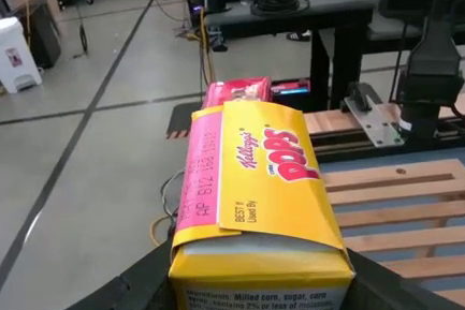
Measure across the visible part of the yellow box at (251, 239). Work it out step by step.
Physical span ≈ 3.7 cm
Endpoints: (174, 239), (340, 239)
Span in pixels = 340 − 174 = 166 px
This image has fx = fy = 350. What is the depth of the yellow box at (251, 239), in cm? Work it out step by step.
Distance from the camera = focal length × physical span / span in pixels = 350 × 3.7 / 166 = 7.8 cm
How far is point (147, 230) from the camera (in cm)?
176.6
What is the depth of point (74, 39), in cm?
466.6
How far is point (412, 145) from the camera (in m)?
0.601
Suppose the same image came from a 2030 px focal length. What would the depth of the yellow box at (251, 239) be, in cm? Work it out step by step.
Distance from the camera = focal length × physical span / span in pixels = 2030 × 3.7 / 166 = 45.2 cm
